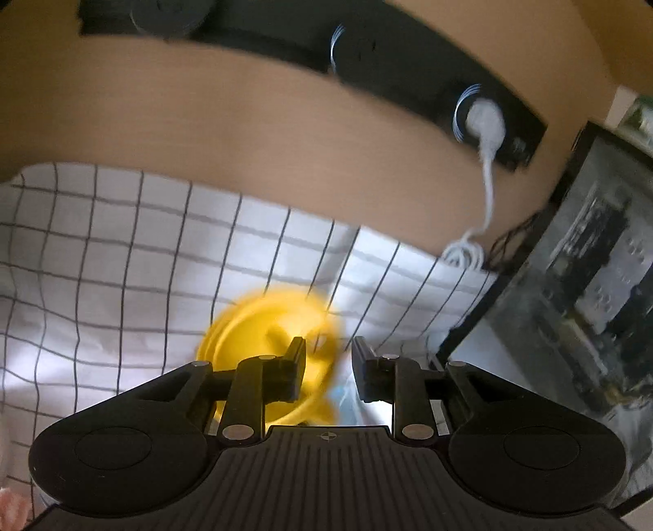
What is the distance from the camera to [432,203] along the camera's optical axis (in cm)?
33.2

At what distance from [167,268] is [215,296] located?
0.057m

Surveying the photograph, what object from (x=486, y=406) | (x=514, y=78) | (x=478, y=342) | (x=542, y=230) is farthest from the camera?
(x=478, y=342)

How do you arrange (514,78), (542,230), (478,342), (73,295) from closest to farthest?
(73,295)
(514,78)
(542,230)
(478,342)

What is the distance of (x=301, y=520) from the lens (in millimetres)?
37

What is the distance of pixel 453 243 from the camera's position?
1.192 ft

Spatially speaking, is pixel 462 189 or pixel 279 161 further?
pixel 462 189

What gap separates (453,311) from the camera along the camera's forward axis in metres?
0.395

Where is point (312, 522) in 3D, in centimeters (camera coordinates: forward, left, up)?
(3.6, 0.3, -4.1)

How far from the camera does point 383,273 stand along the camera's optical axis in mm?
356

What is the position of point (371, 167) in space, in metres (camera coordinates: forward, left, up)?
(0.289, -0.040, 0.100)

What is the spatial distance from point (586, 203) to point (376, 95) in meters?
0.264

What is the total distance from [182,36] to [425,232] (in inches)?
12.91

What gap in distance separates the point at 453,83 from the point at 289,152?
0.173 meters

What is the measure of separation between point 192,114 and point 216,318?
0.652ft

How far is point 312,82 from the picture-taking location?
0.732 feet

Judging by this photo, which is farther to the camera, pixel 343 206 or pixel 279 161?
pixel 343 206

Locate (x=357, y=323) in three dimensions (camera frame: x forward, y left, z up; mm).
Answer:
(378, -33, -69)

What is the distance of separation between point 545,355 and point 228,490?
361 millimetres

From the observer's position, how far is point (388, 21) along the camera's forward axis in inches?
7.46

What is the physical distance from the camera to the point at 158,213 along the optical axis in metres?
0.246

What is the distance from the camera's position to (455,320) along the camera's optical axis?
1.329 feet
